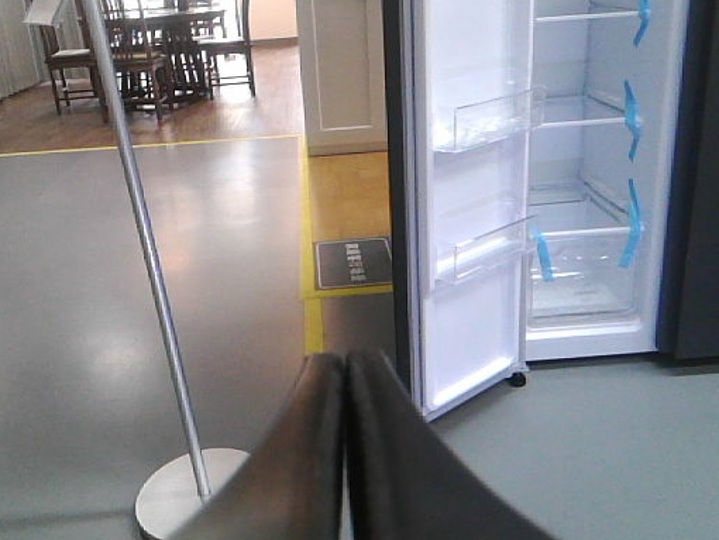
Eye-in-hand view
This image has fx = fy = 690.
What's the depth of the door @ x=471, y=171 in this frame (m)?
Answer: 1.44 m
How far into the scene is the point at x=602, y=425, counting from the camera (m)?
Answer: 1.64 m
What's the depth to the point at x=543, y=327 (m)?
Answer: 1.82 m
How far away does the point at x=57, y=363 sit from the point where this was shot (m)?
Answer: 2.04 m
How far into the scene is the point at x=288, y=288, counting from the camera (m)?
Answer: 2.44 m
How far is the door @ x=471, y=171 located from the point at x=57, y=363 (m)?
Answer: 1.35 m
